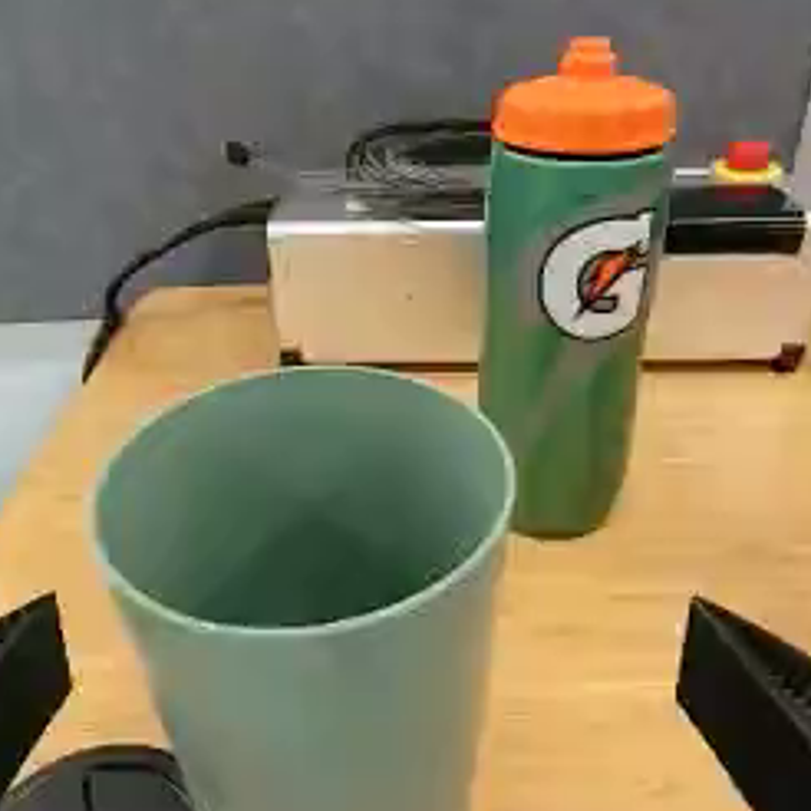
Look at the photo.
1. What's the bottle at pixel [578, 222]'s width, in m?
It measures about 0.066 m.
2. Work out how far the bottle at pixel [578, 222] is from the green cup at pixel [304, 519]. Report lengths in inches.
I'd say 6.4 in.
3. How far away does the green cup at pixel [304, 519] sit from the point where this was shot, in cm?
About 21.6 cm from the camera.
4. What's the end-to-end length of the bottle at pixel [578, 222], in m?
Around 0.216 m, longest side.
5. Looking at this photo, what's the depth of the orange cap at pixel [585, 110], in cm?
Somewhere near 28.4 cm.
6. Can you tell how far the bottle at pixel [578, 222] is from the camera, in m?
The depth is 0.298 m.
